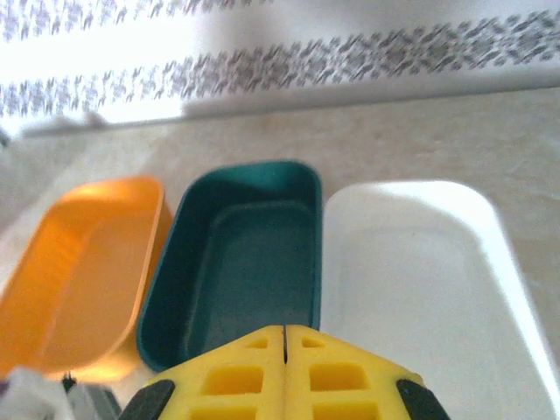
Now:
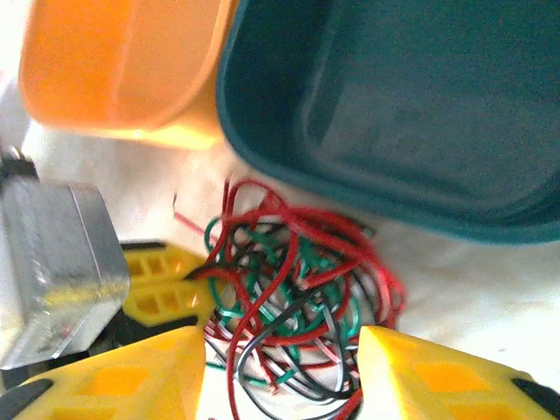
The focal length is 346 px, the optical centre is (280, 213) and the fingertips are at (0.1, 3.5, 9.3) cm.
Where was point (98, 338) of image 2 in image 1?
out of view
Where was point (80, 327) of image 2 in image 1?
out of view
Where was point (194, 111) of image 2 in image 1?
[122, 351]
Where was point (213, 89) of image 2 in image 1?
[133, 338]
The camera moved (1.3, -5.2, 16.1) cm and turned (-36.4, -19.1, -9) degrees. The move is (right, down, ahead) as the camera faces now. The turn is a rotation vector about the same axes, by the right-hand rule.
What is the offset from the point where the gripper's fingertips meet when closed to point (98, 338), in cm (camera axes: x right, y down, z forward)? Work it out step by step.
Match in image 1: out of view, so can't triangulate
Depth by eye: about 14.1 cm
Right of the camera = (x - centre x) * depth / focal length = (98 - 280) * 14.1 / 346 = -7.4 cm
Down from the camera = (y - centre y) * depth / focal length = (338 - 213) * 14.1 / 346 = 5.1 cm
Offset = (right, down, depth) - fingertips = (-7.4, 5.1, 14.1) - (0.1, 3.5, 9.3) = (-7.5, 1.6, 4.8) cm
Between the fingers? no
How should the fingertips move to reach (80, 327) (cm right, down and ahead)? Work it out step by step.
Match in image 1: out of view, so can't triangulate
Depth by eye: about 10.0 cm
Right of the camera = (x - centre x) * depth / focal length = (80 - 280) * 10.0 / 346 = -5.8 cm
Down from the camera = (y - centre y) * depth / focal length = (327 - 213) * 10.0 / 346 = 3.3 cm
Offset = (right, down, depth) - fingertips = (-5.8, 3.3, 10.0) - (0.1, 3.5, 9.3) = (-5.9, -0.2, 0.7) cm
Between the fingers? no
